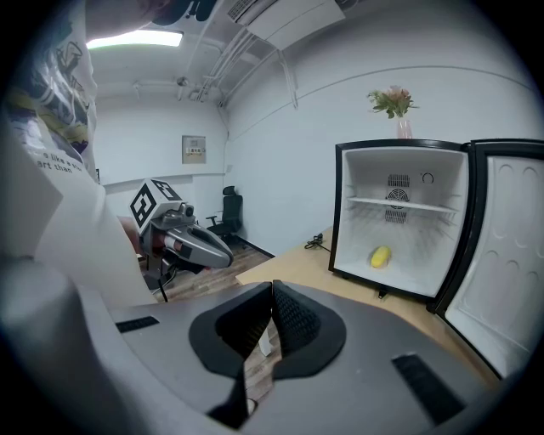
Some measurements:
Query: depth from camera for the spot at pixel x=256, y=250
Report lengths in metres.
Result: 2.2 m
Query: Which is closer to the camera if you compare the corn at pixel x=382, y=256 and the spot at pixel x=334, y=191?
Result: the corn at pixel x=382, y=256
Query: What's the camera's distance to the spot at pixel x=214, y=165, in metres?
Result: 2.3 m
Query: Need depth of the spot at pixel x=335, y=121 from the camera. Report lengths in metres.
Result: 0.9 m
Query: Where along the depth axis is the spot at pixel x=306, y=194, counting from the camera, in metres?
Result: 1.3 m
Query: Checking: how far is the spot at pixel x=322, y=217 from my camera right now, in metres?
Result: 1.2 m
Query: Tell me the distance from the camera to the spot at pixel x=169, y=285. Report lengths in metres.
Result: 1.2 m
